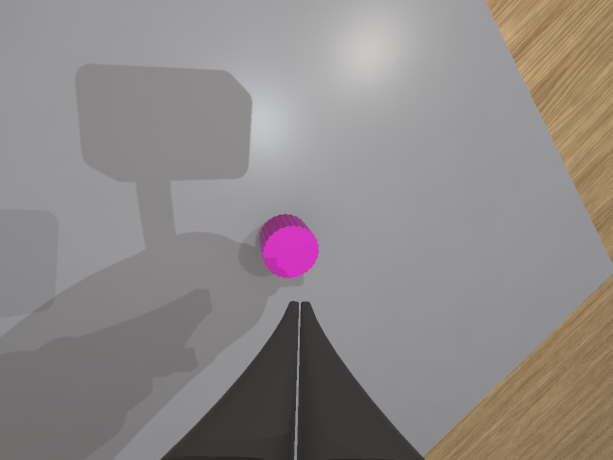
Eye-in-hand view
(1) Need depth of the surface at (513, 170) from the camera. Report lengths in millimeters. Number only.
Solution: 212
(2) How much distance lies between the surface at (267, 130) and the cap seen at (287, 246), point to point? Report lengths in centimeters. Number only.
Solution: 6.7
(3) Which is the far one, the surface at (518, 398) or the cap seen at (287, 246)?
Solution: surface at (518, 398)
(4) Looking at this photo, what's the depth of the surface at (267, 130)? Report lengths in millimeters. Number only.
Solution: 158
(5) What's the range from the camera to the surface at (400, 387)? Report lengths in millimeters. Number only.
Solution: 265
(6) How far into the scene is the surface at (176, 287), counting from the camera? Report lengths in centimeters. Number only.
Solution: 17.5
